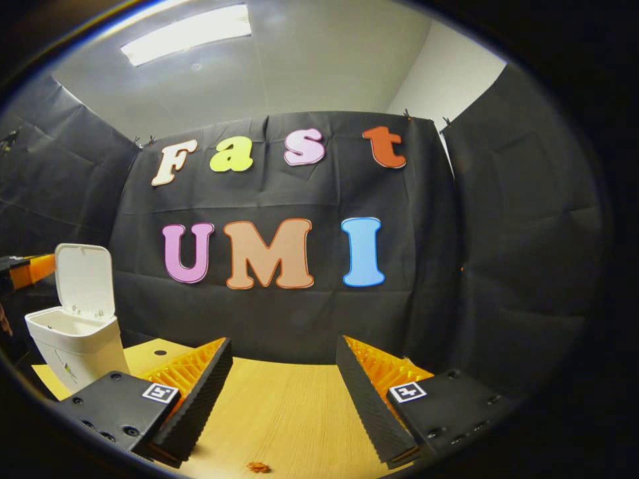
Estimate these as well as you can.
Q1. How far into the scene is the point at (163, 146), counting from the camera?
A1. 46.2 inches

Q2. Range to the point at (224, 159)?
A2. 41.5 inches

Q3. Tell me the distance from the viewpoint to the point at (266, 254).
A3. 34.9 inches

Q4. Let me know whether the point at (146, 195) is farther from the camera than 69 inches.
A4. No

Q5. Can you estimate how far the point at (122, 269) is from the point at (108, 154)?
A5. 39.8 inches

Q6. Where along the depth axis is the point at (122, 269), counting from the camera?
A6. 35.4 inches

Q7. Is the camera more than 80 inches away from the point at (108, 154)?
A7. No

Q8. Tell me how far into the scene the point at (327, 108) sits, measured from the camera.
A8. 81.9 inches

